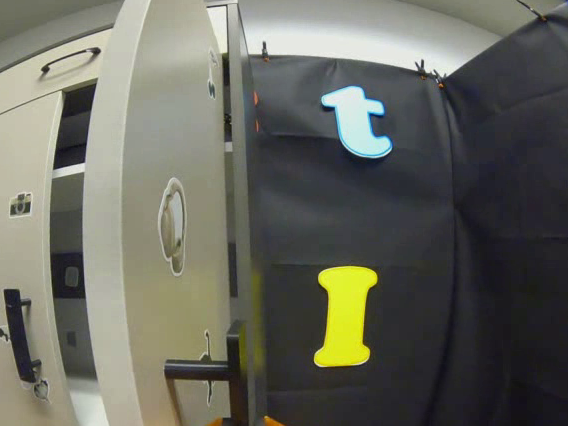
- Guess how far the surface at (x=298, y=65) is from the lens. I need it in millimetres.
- Close to 450 millimetres.
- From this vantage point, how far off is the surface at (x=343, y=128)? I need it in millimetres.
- It's roughly 422 millimetres from the lens.
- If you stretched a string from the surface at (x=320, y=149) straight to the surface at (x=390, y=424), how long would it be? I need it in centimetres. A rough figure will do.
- Around 46 centimetres, point to point.
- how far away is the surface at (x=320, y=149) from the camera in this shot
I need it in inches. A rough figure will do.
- 16 inches or so.
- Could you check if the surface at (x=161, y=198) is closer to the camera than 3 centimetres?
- Nope.
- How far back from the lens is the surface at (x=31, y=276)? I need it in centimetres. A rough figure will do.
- Its depth is about 15 centimetres.
